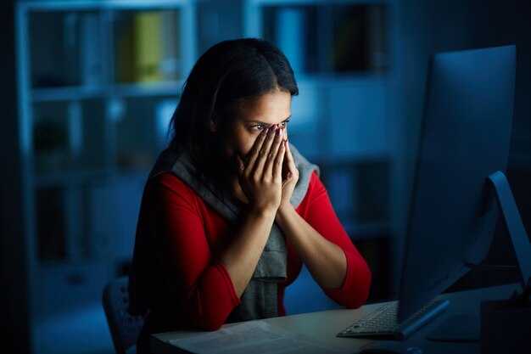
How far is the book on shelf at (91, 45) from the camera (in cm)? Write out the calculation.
Edge pixels: (88, 13), (91, 85)
Physical span ~ 27.4 cm
Span in pixels = sqrt((91 - 88)**2 + (85 - 13)**2) = 72 px
Focal length ~ 1290 px
Depth = focal length * physical span / span in pixels = 1290 * 27.4 / 72 = 490.9 cm
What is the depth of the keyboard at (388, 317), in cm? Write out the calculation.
Edge pixels: (337, 336), (449, 301)
Physical span ~ 25.9 cm
Span in pixels = sqrt((449 - 337)**2 + (336 - 301)**2) = 117 px
Depth = focal length * physical span / span in pixels = 1290 * 25.9 / 117 = 285.6 cm
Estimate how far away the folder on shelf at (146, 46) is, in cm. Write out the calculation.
Edge pixels: (147, 11), (148, 82)
Physical span ~ 27.8 cm
Span in pixels = sqrt((148 - 147)**2 + (82 - 11)**2) = 71 px
Depth = focal length * physical span / span in pixels = 1290 * 27.8 / 71 = 505.1 cm
